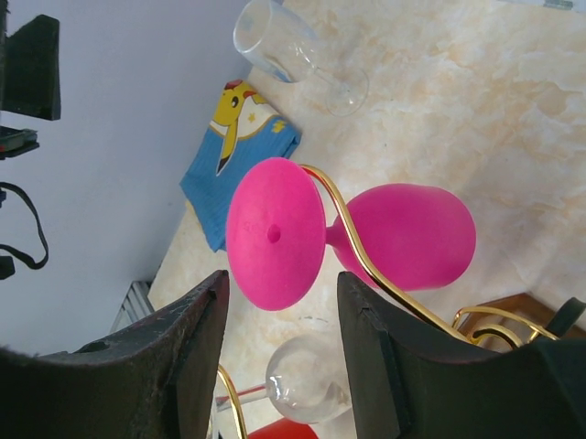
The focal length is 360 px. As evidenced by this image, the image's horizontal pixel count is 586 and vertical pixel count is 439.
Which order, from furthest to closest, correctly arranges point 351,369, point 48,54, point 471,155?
point 471,155, point 48,54, point 351,369

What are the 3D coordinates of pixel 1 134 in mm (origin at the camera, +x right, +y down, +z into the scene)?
(-187, -56, 227)

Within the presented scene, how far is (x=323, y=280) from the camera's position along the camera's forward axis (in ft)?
1.58

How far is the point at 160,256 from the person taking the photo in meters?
0.83

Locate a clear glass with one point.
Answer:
[307, 375]

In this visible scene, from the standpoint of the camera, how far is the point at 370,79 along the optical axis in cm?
47.2

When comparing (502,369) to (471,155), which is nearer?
(502,369)

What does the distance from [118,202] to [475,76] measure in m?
0.63

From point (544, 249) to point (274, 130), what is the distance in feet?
1.25

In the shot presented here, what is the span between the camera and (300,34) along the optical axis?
384 millimetres

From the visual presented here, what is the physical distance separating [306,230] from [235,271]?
56 mm

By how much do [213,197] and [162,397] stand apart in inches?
22.79

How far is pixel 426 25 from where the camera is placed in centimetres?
42.9

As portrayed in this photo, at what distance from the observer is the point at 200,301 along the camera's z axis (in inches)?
4.02

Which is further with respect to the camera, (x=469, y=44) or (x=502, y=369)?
(x=469, y=44)

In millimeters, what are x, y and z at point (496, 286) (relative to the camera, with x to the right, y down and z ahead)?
(198, 62, 346)

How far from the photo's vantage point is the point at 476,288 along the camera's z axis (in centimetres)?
35.8

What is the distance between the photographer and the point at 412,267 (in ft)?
0.75
